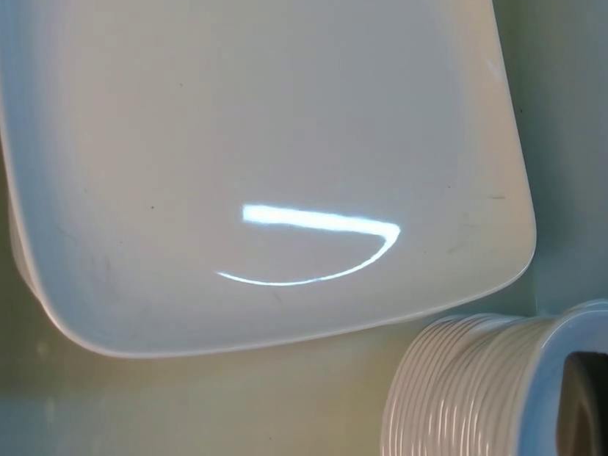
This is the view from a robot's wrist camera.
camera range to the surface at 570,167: 0.401 m
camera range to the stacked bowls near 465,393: 0.287 m
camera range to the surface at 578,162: 0.395 m
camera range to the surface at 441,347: 0.332 m
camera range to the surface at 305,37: 0.308 m
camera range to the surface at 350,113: 0.310 m
